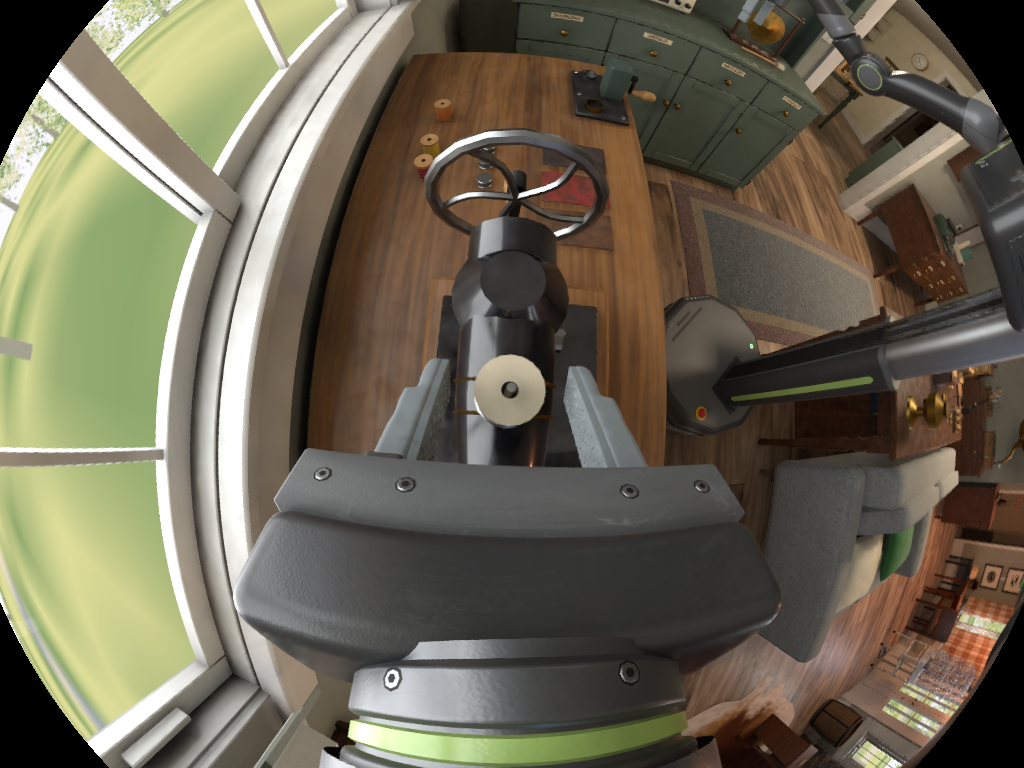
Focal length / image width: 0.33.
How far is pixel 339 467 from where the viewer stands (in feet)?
0.231

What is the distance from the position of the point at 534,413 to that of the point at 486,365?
0.030 metres

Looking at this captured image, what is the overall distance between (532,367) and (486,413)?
0.029m

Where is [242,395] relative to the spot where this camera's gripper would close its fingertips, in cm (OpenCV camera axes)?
(-28.4, 1.4, 11.2)

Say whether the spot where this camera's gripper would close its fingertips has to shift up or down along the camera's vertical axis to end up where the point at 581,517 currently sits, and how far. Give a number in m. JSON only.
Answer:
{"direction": "down", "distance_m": 0.029}

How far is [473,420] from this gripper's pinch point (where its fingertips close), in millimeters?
45

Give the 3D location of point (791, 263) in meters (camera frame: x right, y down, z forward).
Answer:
(1.673, -0.721, 1.425)

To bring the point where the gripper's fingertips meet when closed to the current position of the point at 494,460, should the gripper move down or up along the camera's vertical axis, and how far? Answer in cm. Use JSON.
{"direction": "down", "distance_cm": 4.6}

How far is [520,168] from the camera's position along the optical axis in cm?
50.8

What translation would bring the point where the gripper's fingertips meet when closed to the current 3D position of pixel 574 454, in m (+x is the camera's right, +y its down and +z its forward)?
(0.078, 0.088, 0.234)

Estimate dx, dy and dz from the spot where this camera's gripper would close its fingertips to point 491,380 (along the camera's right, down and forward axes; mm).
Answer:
(-7, 0, -15)

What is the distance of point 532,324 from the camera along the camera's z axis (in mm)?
201

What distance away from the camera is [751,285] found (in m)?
1.375

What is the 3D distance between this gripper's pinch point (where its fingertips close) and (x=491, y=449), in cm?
5.0

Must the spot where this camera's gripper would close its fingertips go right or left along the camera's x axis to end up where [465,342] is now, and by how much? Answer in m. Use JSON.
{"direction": "left", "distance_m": 0.027}

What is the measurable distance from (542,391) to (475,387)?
0.030 metres

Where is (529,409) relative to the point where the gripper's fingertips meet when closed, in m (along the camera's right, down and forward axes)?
(0.010, 0.013, -0.015)

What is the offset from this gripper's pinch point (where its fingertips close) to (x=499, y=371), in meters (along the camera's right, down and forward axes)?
(-0.004, -0.004, -0.014)

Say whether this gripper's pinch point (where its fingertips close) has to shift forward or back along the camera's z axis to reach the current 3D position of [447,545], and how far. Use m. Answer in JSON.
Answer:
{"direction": "back", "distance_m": 0.108}

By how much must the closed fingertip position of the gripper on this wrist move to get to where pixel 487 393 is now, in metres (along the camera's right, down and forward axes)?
(-0.009, 0.006, -0.015)
